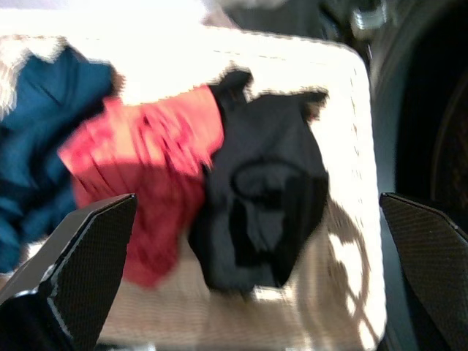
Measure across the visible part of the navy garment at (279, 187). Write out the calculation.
Actual size ≈ 12.7 cm
Edge pixels: (206, 177), (326, 195)
Size in pixels = √((326 - 206)² + (195 - 177)²) = 121 px
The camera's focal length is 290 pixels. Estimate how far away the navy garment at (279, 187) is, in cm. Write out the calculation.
Distance = focal length · actual size / size in pixels = 290 · 12.7 / 121 = 30.4 cm
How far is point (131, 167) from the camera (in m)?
0.268
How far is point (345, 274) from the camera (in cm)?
28.4
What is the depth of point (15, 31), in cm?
28.4
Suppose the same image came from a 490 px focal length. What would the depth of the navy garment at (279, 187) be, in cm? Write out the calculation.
Distance = focal length · actual size / size in pixels = 490 · 12.7 / 121 = 51.4 cm
